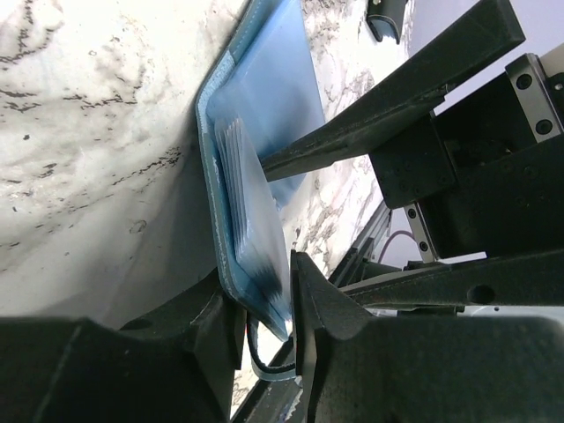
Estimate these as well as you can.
1. Tell me the distance between the camera and the surface at (490, 136). Report lengths in metres.
Its depth is about 0.163 metres.
2. Where along the depth axis is the surface at (550, 228), counting from the camera, in metres?
It's 0.134 metres away.
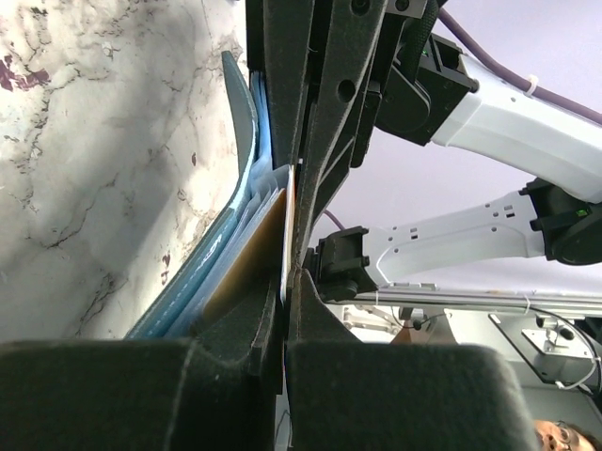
3. Tell me the distance between the camera and the surface at (250, 365). Report lengths in metres.
Its depth is about 0.056 metres.
4. Where along the depth axis is the surface at (189, 324), counting from the camera, in metres?
It's 0.096 metres away.
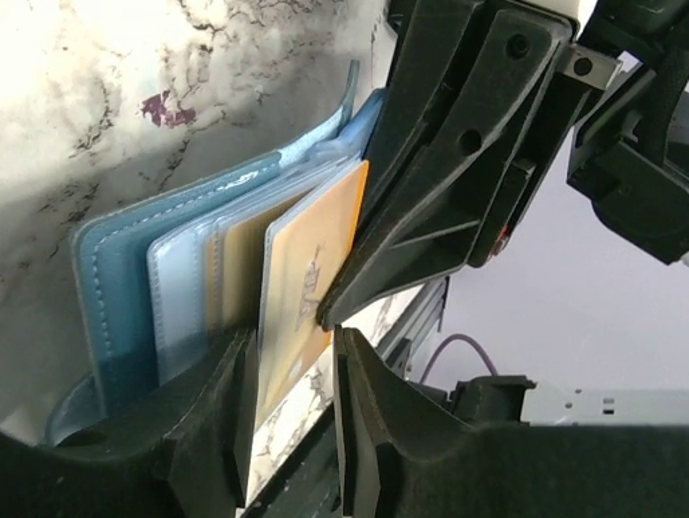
5. Tell me the distance between the camera and the surface at (374, 387). Report lengths in metres.
Its depth is about 0.096 metres.
6. Where along the depth axis is the surface at (65, 82), counting from the camera, in metres?
It's 0.124 metres away.
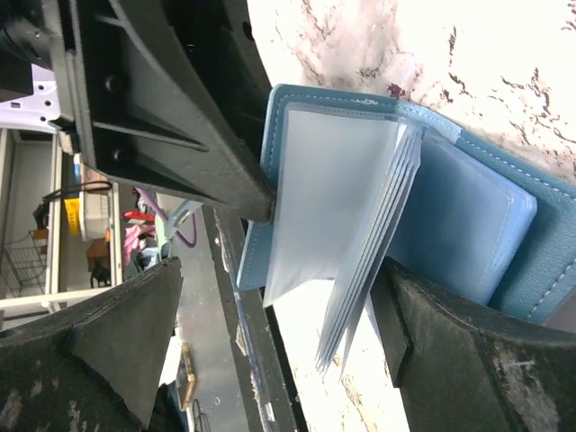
7. Tell me the distance between the camera and the surface at (448, 403). Report lengths in metres.
Its depth is about 0.078 metres.
8. Where along the depth axis is the surface at (409, 334), counting from the camera, in metres?
It's 0.105 metres away.
